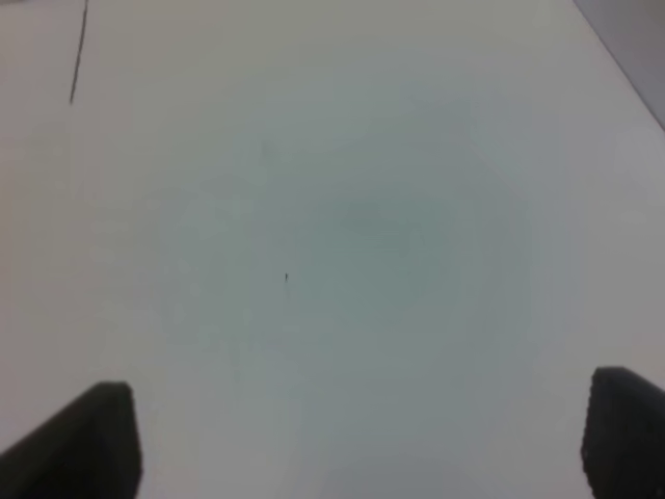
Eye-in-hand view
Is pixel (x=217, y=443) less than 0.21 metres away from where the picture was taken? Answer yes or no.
no
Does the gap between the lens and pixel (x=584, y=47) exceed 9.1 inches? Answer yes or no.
yes
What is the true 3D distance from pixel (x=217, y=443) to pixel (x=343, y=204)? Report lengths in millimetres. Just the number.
197
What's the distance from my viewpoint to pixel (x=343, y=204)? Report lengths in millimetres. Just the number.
472
